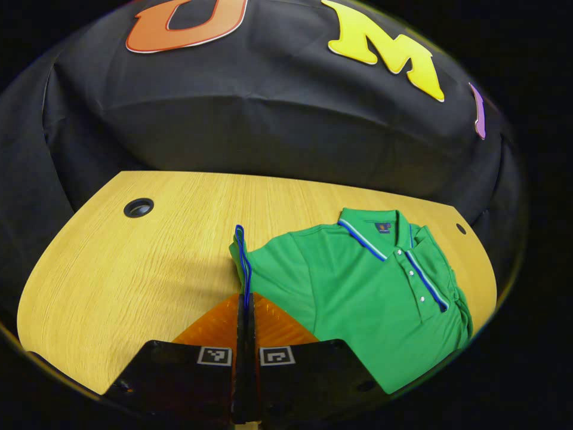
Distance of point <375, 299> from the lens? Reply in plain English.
It's about 195 mm away.
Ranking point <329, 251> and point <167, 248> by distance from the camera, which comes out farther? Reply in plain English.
Point <329, 251>, I'd say.
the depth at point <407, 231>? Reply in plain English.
Somewhere near 317 mm.
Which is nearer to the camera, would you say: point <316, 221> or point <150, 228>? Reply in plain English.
That's point <150, 228>.
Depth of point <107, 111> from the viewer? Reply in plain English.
Estimated at 202 mm.
